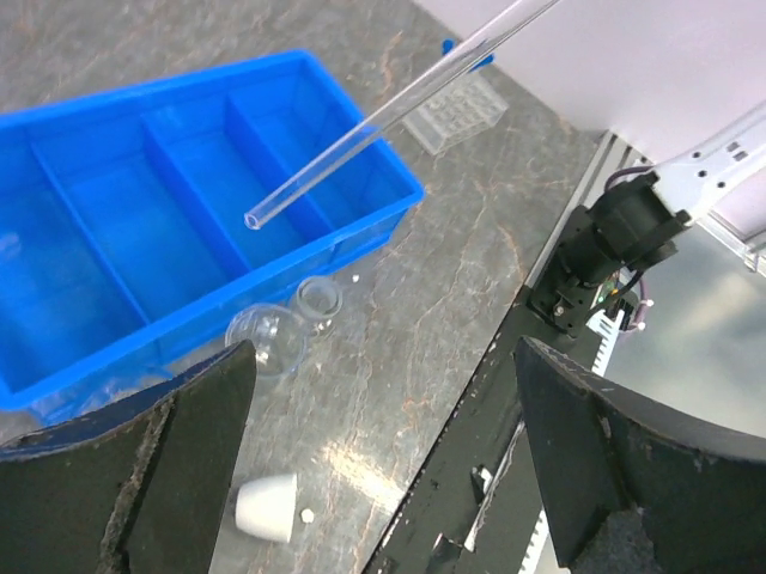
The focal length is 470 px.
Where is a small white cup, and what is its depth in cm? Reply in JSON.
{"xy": [265, 508], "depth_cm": 31.8}
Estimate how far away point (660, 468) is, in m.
0.069
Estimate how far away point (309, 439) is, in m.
0.383
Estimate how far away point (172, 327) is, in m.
0.302
